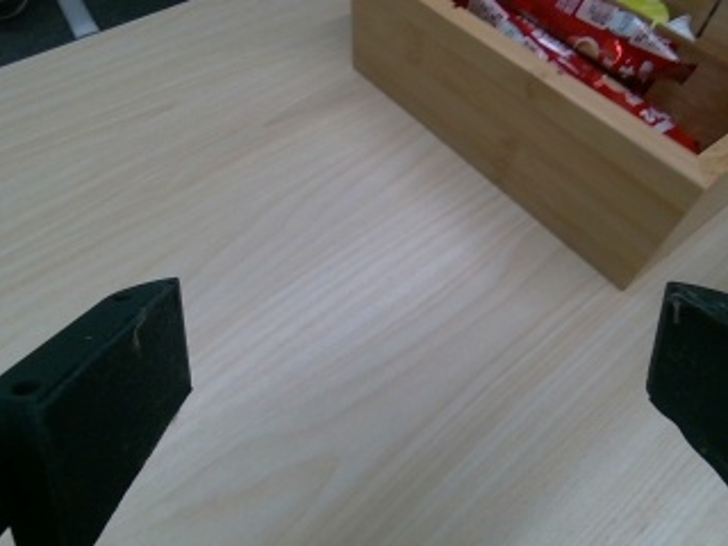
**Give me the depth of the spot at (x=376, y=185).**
285 millimetres, roughly.

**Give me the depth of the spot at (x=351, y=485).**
196 millimetres, roughly.

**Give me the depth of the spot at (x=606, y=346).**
227 millimetres, roughly.

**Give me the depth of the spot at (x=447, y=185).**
284 millimetres, roughly.

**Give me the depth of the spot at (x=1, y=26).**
1561 millimetres, roughly.

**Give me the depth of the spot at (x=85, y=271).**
256 millimetres, roughly.

